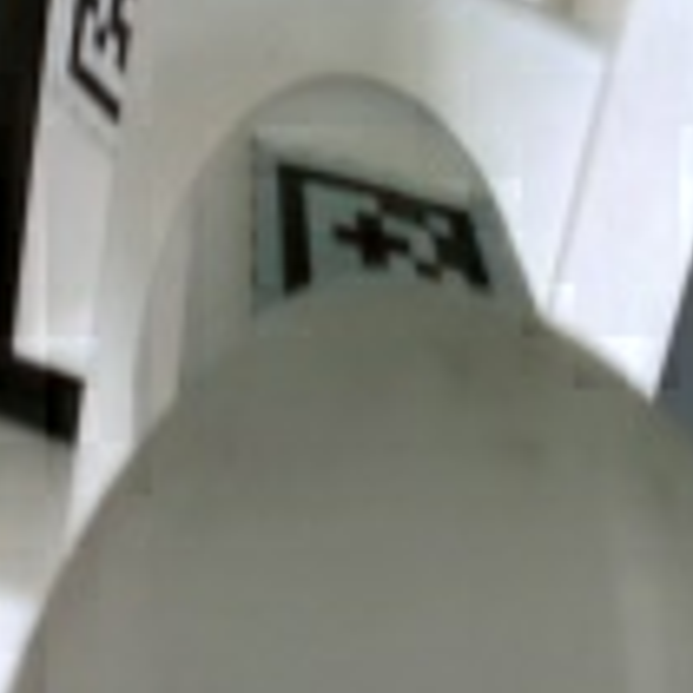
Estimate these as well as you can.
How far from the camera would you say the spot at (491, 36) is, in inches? roughly 4.9 in
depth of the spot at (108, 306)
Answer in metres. roughly 0.130 m
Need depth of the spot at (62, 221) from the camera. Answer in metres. roughly 0.179 m
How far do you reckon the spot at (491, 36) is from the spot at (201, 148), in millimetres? roughly 36 mm
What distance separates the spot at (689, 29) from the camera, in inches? roughly 6.3 in
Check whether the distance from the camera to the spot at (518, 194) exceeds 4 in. yes
